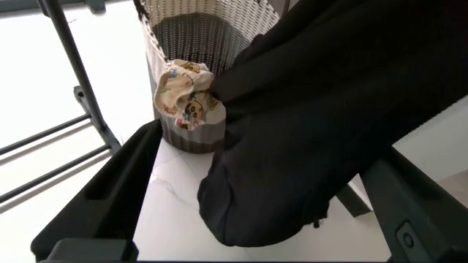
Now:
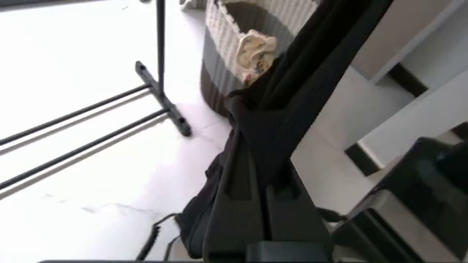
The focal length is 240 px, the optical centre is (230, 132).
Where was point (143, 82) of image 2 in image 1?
[84, 112]
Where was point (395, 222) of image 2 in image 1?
out of view
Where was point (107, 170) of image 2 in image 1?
[16, 235]
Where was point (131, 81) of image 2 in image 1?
[67, 111]
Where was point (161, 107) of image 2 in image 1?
[103, 143]
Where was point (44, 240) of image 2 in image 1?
out of view
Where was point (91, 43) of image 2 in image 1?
[21, 65]
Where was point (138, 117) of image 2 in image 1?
[71, 158]
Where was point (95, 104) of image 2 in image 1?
[12, 144]
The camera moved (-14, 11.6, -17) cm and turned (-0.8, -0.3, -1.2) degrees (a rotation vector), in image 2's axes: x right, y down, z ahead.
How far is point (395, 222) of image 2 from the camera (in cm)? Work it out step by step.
In image 1: out of view, so can't triangulate
Depth ≈ 36.2 cm
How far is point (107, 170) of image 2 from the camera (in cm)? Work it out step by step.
In image 1: (16, 235)
Lens distortion: small
Without the rotation = (16, 235) rotated by (0.8, 0.3, 1.2) degrees = (17, 226)
Parallax in x = 17 − 107 = -90 px
Pixels from centre = 17 − 230 = -213 px
Depth = (focal length × move right − pixels from centre × move ahead) ÷ parallax = (240 × (-14) − (-213) × (-17)) ÷ (-90) = (-3360 − 3621) ÷ (-90) = -6981 ÷ (-90) = 77.6 cm
